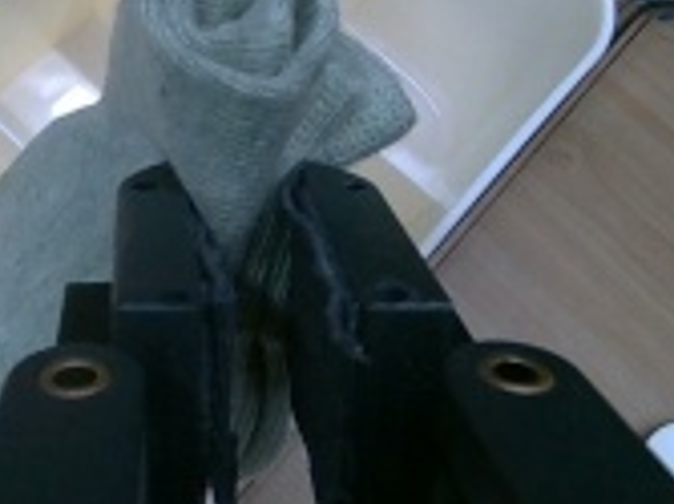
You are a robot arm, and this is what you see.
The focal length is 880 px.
- Estimate depth: the point at column 494, row 82. Measure in centimetres. Number only.
= 26.5
- Tell me how far into the scene the point at column 474, row 147 sits, measured from the camera. Measure in centimetres. Number only.
= 27.0
- Answer this for the image: the point at column 595, row 82 closer to the camera than the point at column 514, row 34?
= No.
- What distance separates the point at column 26, row 118 from the camera in centimetres? Number only.
= 24.1
- In this picture, how far from the camera is the point at column 445, row 163 in centimetres? Number only.
= 27.7
